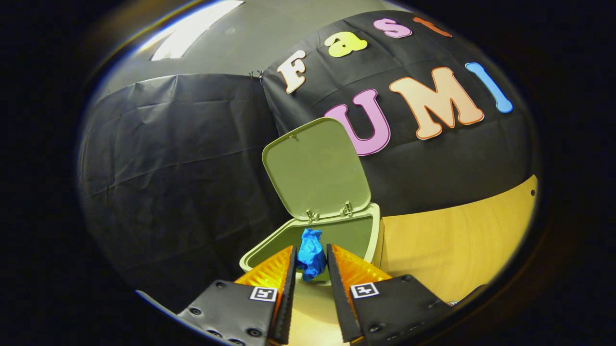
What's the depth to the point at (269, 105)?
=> That's 99 cm.
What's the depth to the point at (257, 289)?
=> That's 6 cm.
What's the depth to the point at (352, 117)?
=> That's 66 cm.
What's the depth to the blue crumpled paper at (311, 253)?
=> That's 12 cm.
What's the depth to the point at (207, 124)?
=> That's 70 cm.
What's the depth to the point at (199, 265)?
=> That's 58 cm.
